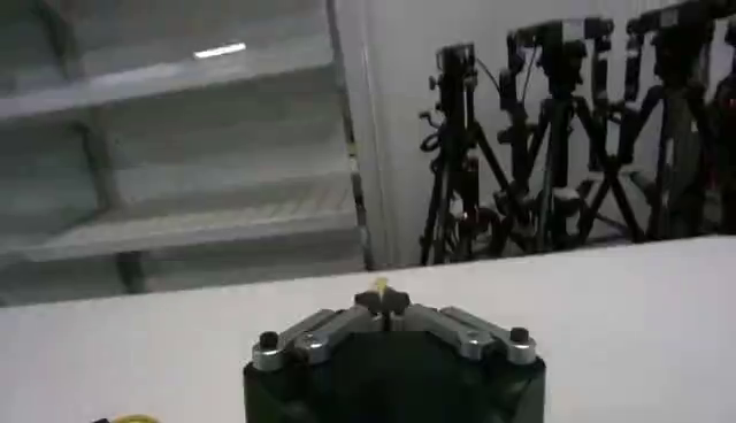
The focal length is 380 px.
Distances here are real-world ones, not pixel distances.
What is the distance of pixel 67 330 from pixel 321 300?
0.985 ft

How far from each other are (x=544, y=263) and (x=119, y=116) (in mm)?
1362

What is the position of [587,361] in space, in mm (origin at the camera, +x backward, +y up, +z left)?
(-284, -107, -161)

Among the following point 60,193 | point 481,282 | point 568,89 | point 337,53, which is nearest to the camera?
point 481,282

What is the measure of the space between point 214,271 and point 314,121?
2.096 ft

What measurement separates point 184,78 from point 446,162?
2.037ft

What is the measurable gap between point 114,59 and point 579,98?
1381mm

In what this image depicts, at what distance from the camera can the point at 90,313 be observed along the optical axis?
467mm

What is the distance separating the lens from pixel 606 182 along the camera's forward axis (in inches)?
44.33

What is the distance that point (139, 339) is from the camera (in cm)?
40.0

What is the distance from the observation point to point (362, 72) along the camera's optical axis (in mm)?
1206

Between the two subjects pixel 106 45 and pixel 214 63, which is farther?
pixel 106 45

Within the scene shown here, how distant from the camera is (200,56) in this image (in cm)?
119.5

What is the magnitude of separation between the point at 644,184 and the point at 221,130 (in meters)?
1.281

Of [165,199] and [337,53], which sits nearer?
[337,53]

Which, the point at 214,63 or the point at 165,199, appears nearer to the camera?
the point at 214,63

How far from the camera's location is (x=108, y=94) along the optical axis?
2.756 ft

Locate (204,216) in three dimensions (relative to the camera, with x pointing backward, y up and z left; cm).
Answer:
(-101.9, 0.5, 45.2)

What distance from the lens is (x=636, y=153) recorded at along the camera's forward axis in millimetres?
1176

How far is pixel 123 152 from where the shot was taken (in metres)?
1.273

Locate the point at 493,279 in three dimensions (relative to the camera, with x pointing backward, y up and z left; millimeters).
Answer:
(-411, -66, -131)

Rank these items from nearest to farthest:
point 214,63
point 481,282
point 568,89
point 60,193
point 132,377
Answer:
point 132,377, point 481,282, point 214,63, point 568,89, point 60,193

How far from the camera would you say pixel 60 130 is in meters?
1.167
